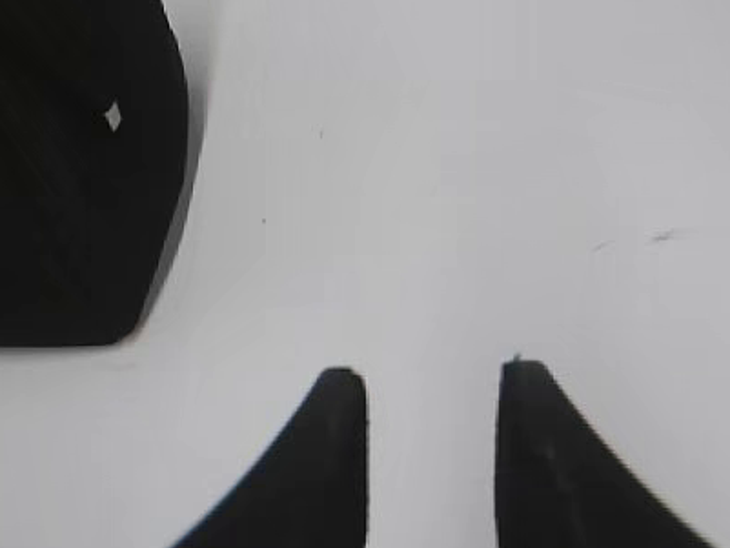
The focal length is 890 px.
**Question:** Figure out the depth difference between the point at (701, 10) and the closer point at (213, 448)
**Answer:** 104 millimeters

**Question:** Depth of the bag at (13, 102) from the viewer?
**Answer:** 299 millimeters

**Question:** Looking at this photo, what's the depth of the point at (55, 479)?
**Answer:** 346 millimeters

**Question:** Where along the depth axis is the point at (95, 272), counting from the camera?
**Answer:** 351 millimeters

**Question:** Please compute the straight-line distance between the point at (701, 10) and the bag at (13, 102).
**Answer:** 335 millimeters

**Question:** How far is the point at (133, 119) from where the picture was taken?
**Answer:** 375 millimeters

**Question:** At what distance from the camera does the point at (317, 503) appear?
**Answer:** 85 millimeters

